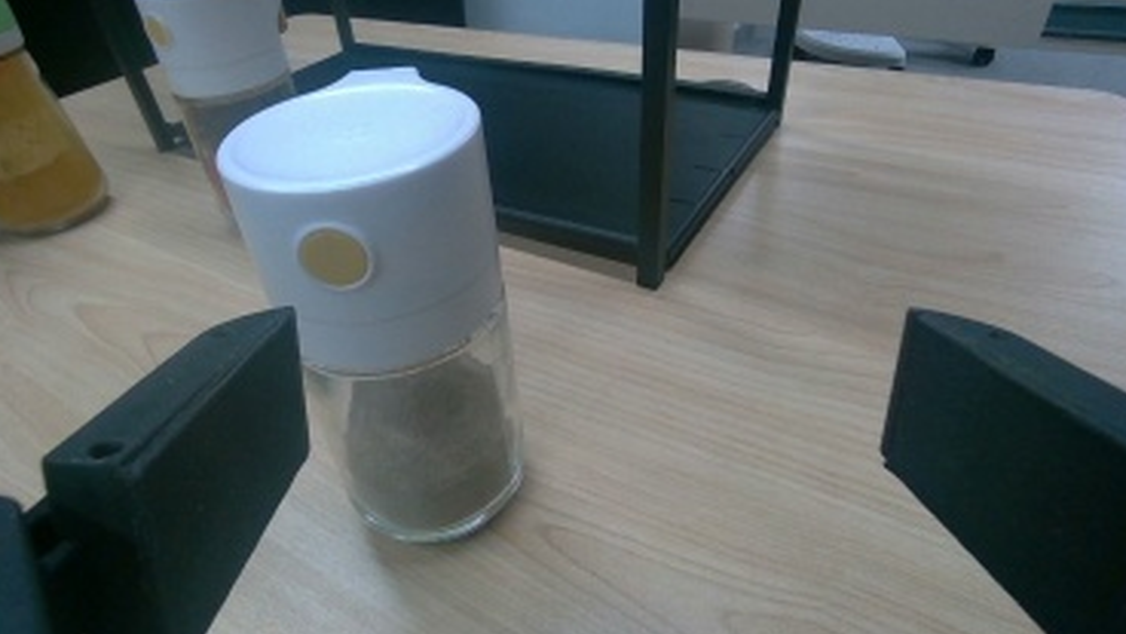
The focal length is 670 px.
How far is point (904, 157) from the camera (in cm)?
39.0
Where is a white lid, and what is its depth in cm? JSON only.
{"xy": [212, 7], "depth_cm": 30.3}
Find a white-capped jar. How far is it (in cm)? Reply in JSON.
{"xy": [353, 166], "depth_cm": 12.7}
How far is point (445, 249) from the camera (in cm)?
13.8
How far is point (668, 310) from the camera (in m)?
0.29
